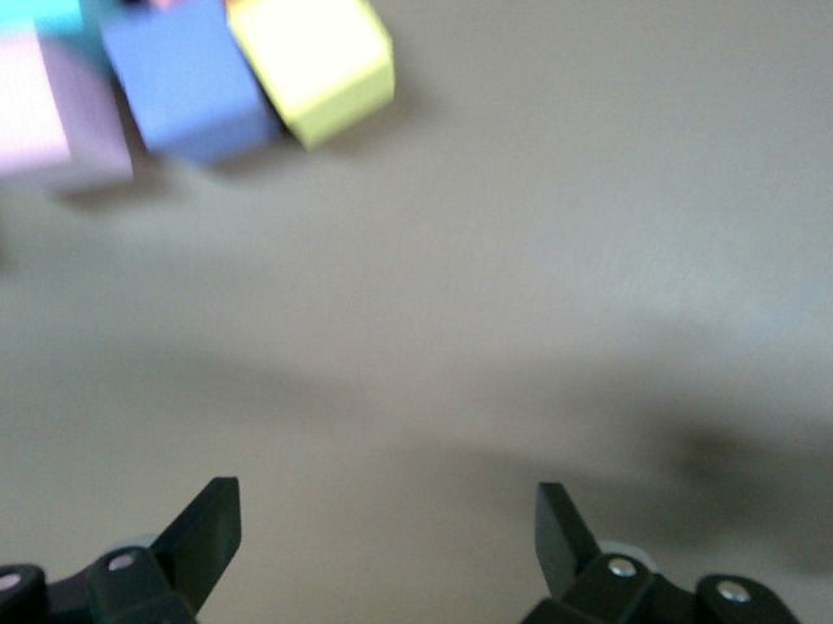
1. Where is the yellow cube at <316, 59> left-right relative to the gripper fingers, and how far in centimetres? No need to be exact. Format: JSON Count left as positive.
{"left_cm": 4}
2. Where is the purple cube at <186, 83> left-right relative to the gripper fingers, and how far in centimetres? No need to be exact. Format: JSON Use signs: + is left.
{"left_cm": 11}
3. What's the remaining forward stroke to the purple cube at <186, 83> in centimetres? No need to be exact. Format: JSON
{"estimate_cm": 10}
